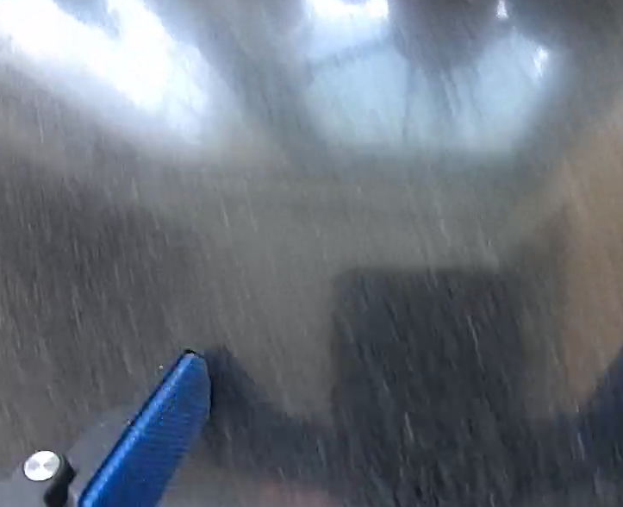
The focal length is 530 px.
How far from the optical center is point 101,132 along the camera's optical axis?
0.476 ft

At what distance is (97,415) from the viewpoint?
0.442 feet

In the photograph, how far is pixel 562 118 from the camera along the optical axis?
0.119m

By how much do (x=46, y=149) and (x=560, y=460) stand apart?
0.166 m

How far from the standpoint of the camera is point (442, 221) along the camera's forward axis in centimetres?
12.2

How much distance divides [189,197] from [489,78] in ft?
0.275

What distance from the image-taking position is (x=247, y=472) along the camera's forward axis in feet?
0.407

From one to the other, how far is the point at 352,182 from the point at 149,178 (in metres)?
0.056

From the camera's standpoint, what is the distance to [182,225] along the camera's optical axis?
0.136m

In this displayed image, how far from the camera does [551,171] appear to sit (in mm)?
118

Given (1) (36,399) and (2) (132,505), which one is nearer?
(2) (132,505)

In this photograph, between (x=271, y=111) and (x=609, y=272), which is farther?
(x=271, y=111)

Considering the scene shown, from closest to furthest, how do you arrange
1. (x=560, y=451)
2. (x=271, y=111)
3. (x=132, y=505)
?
(x=132, y=505), (x=560, y=451), (x=271, y=111)

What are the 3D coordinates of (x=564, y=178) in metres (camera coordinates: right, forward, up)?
(0.061, 0.117, 0.018)

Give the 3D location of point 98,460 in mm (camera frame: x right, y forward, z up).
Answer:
(-39, 83, -36)

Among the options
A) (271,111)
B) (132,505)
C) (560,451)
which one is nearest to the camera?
(132,505)

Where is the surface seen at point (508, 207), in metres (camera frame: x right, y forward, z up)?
(0.047, 0.119, 0.011)

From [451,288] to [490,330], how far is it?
0.014 m

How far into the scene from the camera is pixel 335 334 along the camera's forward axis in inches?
4.87

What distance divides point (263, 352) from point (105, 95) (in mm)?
89

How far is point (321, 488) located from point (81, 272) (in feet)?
0.281

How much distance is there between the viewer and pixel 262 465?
12.4cm
